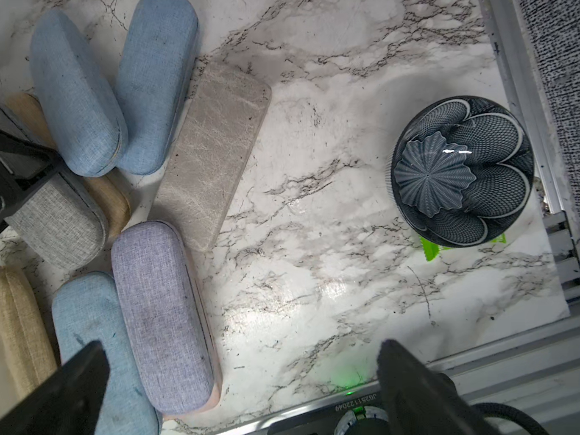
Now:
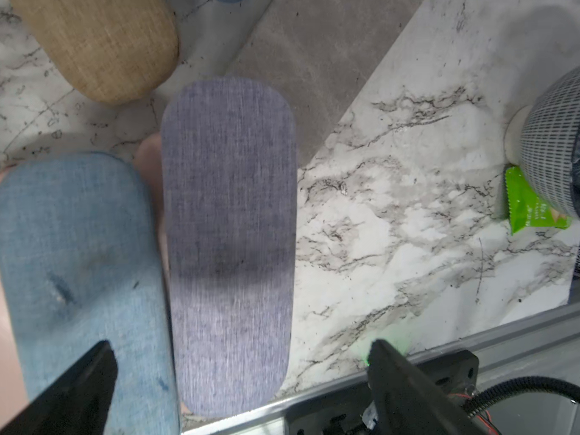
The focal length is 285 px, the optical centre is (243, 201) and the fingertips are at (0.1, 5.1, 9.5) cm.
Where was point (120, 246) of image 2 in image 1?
[103, 316]
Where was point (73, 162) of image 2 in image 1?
[80, 279]
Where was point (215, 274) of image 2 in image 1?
[143, 325]
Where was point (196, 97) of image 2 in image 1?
[120, 240]
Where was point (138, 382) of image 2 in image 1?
[123, 389]
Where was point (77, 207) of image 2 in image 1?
[82, 300]
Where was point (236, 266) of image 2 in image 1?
[152, 319]
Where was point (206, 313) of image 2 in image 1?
[144, 347]
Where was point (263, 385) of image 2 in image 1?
[191, 391]
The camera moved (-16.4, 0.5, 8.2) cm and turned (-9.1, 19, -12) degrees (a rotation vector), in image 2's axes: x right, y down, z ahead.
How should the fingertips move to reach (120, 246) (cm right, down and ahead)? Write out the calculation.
Match in image 1: (103, 316)
Lens distortion: small
Corrected for the turn = (103, 316) rotated by (9.1, -19, 12) degrees = (-55, 241)
Parallax in x = -55 − 120 = -175 px
Pixels from centre = -55 − 243 = -298 px
Depth = (focal length × move right − pixels from centre × move ahead) ÷ parallax = (285 × (-16.4) − (-298) × 8.2) ÷ (-175) = (-4674 − (-2443.6)) ÷ (-175) = -2230.4 ÷ (-175) = 12.7 cm
Right of the camera = (x − centre x) × depth ÷ focal length = (120 − 243) × 12.7 ÷ 285 = -5.5 cm
Down from the camera = (y − centre y) × depth ÷ focal length = (246 − 201) × 12.7 ÷ 285 = 2.0 cm
Offset = (right, down, depth) − fingertips = (-5.5, 2.0, 12.7) − (0.1, 5.1, 9.5) = (-5.6, -3.1, 3.2) cm
Is that point where the fingertips would close? no
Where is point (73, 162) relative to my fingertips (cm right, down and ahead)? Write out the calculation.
Match in image 1: (80, 279)
Lens distortion: small
Corrected for the turn = (80, 279) rotated by (9.1, -19, 12) degrees = (-88, 192)
Parallax in x = -88 − 73 = -161 px
Pixels from centre = -88 − 243 = -331 px
Depth = (focal length × move right − pixels from centre × move ahead) ÷ parallax = (285 × (-16.4) − (-331) × 8.2) ÷ (-161) = (-4674 − (-2714.2)) ÷ (-161) = -1959.8 ÷ (-161) = 12.2 cm
Right of the camera ≈ -7.3 cm
Down from the camera ≈ -1.5 cm
Offset = (right, down, depth) − fingertips = (-7.3, -1.5, 12.2) − (0.1, 5.1, 9.5) = (-7.4, -6.6, 2.7) cm
Is that point where the fingertips would close? no
